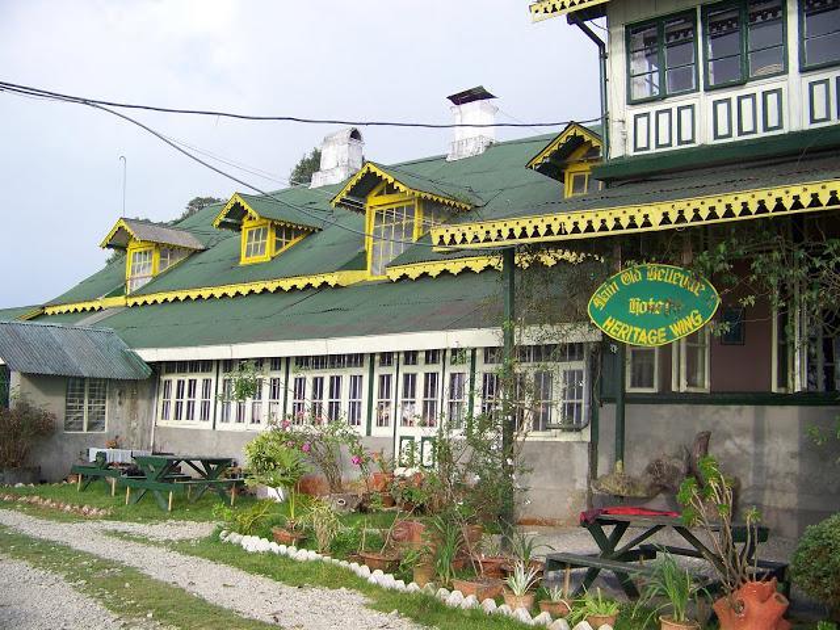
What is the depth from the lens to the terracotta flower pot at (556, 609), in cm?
794.1
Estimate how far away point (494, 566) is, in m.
9.156
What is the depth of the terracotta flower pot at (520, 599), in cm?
816.4
